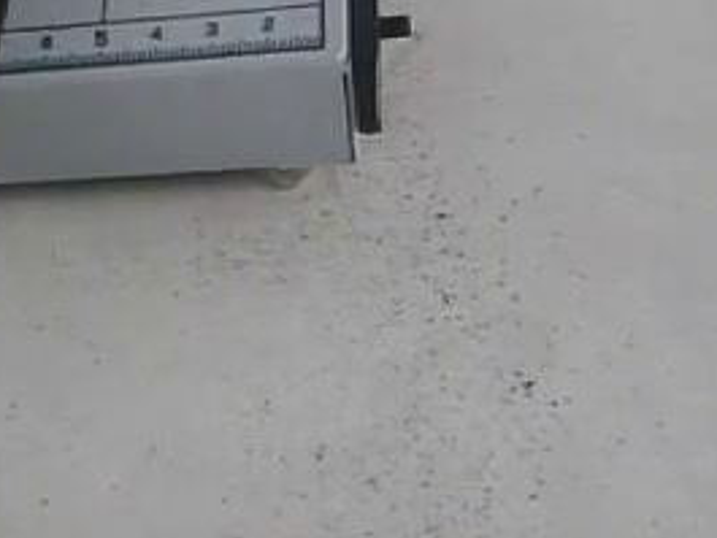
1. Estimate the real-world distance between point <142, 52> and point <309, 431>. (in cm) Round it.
7 centimetres
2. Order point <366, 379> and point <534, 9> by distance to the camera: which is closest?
point <366, 379>
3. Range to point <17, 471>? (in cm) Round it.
24 centimetres
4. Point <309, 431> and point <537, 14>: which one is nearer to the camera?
point <309, 431>
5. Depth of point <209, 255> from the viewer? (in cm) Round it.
26 centimetres
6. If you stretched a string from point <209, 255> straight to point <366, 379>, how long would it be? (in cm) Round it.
4 centimetres
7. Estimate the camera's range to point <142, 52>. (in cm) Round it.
24 centimetres
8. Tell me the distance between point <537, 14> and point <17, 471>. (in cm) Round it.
14 centimetres
